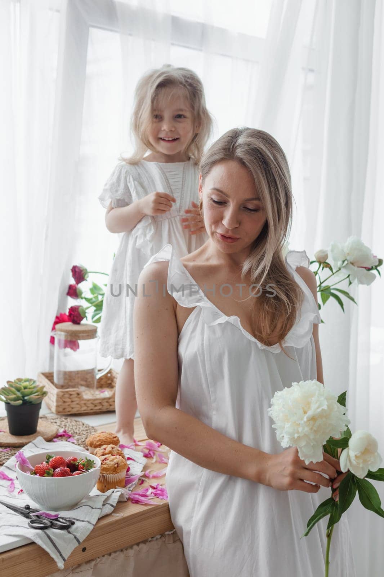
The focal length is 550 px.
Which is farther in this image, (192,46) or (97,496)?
(192,46)

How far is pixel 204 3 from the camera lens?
6.14 feet

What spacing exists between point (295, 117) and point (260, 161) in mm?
926

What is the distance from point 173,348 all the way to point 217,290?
16cm

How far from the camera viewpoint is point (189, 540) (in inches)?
42.4

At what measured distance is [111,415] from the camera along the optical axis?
1.75m

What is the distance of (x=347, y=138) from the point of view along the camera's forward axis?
6.15 ft

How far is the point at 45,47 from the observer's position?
5.34 feet

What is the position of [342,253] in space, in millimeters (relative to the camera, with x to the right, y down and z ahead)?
(389, -90, 1410)

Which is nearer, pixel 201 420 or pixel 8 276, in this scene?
pixel 201 420

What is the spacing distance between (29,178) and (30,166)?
0.04 meters

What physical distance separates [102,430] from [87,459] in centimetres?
52

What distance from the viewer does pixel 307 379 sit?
1.17 m

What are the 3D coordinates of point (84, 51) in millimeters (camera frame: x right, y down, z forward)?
(-347, -765, 1764)

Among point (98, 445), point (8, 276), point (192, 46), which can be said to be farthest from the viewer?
point (192, 46)

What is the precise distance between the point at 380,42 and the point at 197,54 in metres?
0.63

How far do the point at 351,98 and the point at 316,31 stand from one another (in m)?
0.26

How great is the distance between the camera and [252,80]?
1.99 meters

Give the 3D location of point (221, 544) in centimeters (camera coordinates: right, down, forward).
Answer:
(6, 48, 103)

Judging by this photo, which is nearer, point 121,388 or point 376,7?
point 121,388

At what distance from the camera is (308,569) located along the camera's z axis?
1.04 meters

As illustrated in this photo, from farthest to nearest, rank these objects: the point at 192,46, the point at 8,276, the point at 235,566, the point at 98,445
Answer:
the point at 192,46 → the point at 8,276 → the point at 98,445 → the point at 235,566

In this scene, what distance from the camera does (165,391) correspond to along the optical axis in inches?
41.7
